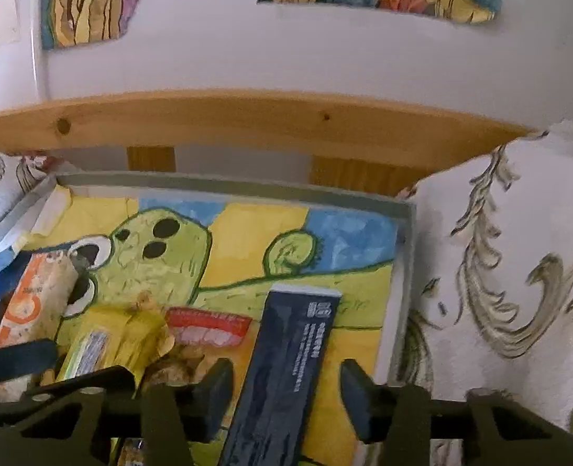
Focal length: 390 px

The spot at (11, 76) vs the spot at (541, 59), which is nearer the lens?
the spot at (541, 59)
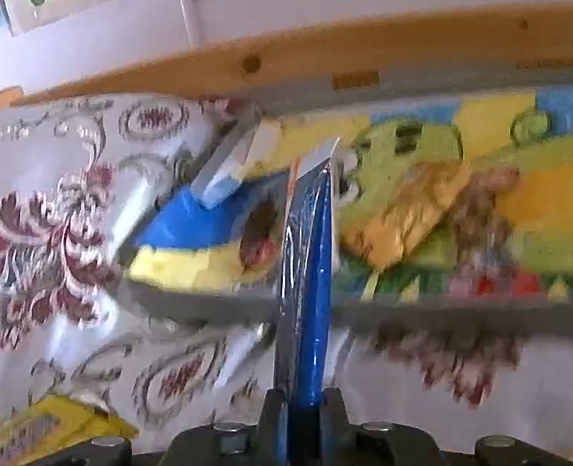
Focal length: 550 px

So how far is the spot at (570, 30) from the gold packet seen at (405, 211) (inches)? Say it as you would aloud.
eleven inches
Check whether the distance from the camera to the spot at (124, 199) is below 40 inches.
yes
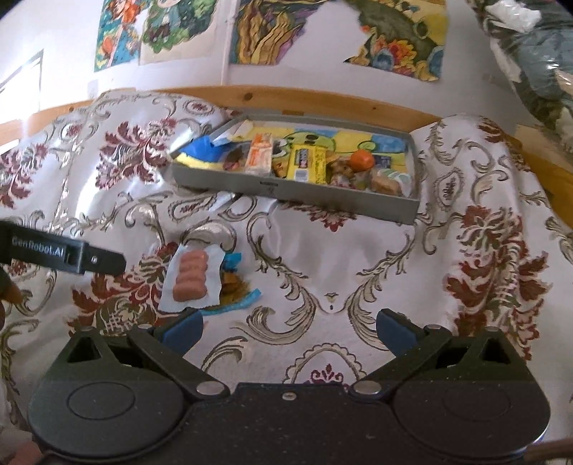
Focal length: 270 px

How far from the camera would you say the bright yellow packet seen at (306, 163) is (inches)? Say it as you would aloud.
fourteen inches
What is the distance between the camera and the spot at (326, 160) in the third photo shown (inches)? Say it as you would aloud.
fifteen inches
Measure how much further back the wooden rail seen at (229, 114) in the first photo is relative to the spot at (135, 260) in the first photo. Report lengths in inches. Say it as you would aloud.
two inches
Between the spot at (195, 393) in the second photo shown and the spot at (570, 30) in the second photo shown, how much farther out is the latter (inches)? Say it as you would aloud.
five inches
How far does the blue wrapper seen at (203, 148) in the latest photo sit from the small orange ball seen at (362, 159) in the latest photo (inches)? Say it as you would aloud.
ten inches
